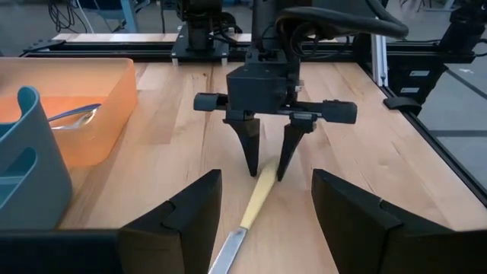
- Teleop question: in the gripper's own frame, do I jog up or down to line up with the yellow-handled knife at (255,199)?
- down
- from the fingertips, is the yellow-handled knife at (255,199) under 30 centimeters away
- yes
